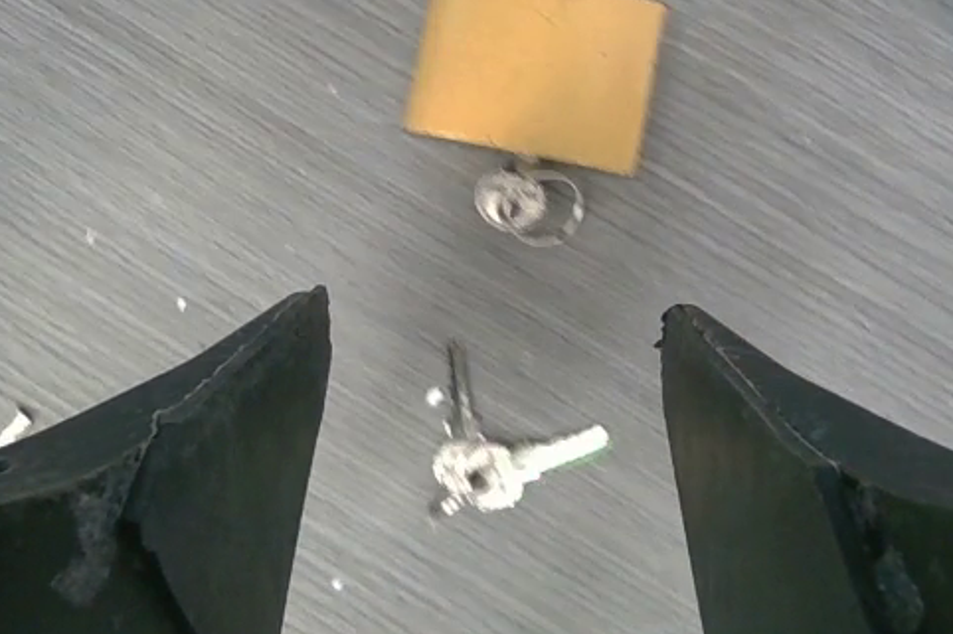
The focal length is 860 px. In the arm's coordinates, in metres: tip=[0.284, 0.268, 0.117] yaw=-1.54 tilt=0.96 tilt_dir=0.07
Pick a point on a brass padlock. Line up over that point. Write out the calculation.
Brass padlock: at (542, 44)
Where the gripper would land: (510, 303)
Gap right in the image ≈ 0.009 m
Gap up in the image ≈ 0.072 m
Image right, in the arm's axes = (cos(yaw), sin(yaw)) = (cos(-1.54), sin(-1.54)) = (0.031, -1.000)
Image up, in the arm's axes = (-sin(yaw), cos(yaw)) = (1.000, 0.031)
Move = gap right * image right + gap up * image up = 0.009 * (0.031, -1.000) + 0.072 * (1.000, 0.031) = (0.072, -0.007) m
Target = tip + move = (0.284, 0.268) + (0.072, -0.007) = (0.356, 0.261) m
Length of the move = sqrt(0.072^2 + (-0.007)^2) = 0.072 m
Already lined up (within 0.02 m)? 0.072 >= 0.02, so no
